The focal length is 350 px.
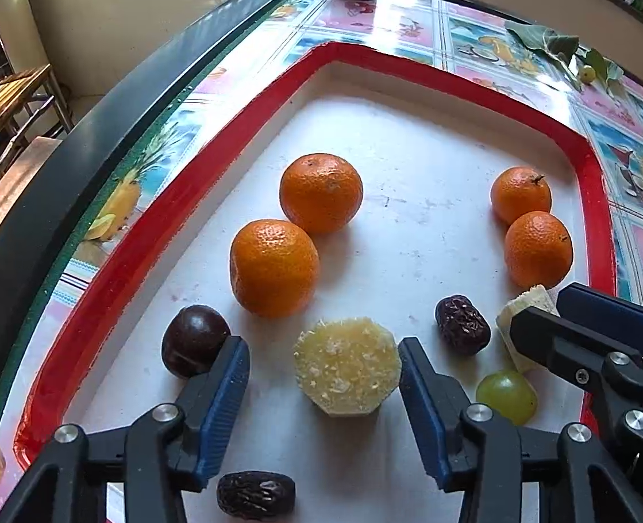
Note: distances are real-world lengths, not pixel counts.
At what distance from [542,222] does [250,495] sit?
0.149 metres

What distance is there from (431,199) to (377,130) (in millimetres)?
57

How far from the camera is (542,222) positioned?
0.128 meters

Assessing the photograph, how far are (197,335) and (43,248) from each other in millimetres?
110

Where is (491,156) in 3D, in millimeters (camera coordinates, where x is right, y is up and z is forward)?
(103, 64, 192)

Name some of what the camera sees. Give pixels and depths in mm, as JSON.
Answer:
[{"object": "red-rimmed white tray", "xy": [143, 232], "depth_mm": 126}]

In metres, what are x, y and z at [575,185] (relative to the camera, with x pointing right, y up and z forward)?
(0.163, 0.048, 0.181)

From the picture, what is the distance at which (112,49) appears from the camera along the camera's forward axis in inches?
45.16

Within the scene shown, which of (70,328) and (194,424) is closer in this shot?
(194,424)

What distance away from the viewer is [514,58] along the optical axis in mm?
290

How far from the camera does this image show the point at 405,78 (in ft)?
0.677

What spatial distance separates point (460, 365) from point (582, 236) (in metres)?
0.112

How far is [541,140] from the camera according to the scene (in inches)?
7.55

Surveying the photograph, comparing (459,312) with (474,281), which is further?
(474,281)

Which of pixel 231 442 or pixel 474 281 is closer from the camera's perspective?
pixel 231 442

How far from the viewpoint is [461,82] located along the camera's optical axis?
0.191 meters

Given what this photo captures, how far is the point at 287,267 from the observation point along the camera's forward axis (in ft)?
0.377

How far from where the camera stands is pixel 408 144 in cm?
19.1
